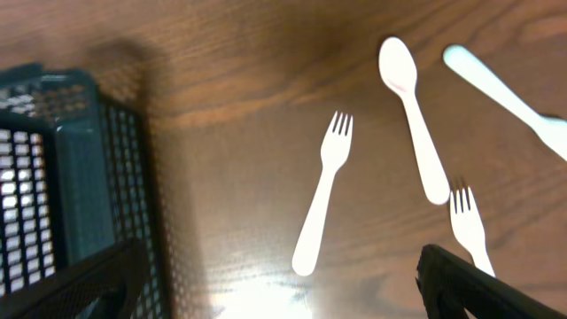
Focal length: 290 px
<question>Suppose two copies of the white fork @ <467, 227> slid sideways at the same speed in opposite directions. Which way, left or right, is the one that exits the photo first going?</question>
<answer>right</answer>
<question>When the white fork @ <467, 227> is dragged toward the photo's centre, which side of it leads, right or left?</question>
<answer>left</answer>
